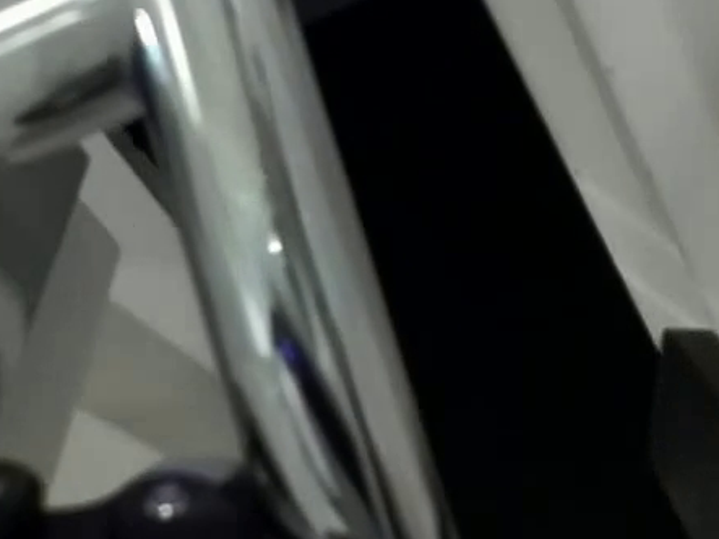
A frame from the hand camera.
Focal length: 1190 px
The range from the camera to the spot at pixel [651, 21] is 184 mm.
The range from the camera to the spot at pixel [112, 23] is 118 mm.
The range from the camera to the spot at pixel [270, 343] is 118 mm.
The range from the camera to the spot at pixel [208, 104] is 117 mm.
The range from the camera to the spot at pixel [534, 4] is 190 mm.
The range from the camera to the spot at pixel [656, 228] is 218 mm.
